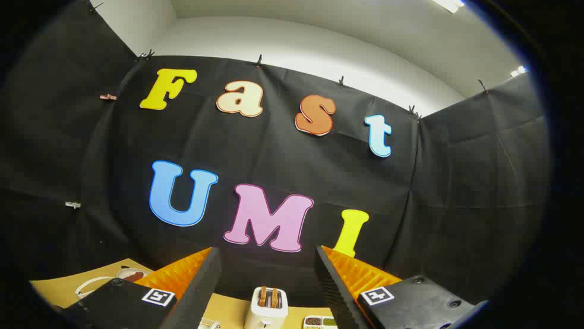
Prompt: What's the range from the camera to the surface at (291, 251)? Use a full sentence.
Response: The camera is separated from the surface at (291, 251) by 0.781 m.

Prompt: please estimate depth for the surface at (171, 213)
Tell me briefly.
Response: The camera depth at the surface at (171, 213) is 0.705 m.

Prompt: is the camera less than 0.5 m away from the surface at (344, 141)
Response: no

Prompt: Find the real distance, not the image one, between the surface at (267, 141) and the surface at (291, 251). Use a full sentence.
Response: The surface at (291, 251) lies at a distance from the surface at (267, 141) of about 0.583 m.

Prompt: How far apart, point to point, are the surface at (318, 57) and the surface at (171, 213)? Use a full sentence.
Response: Taking depth into account, the surface at (318, 57) and the surface at (171, 213) are 1.548 m apart.

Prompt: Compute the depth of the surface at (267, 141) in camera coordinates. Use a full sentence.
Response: The distance from the camera to the surface at (267, 141) is 0.878 m.

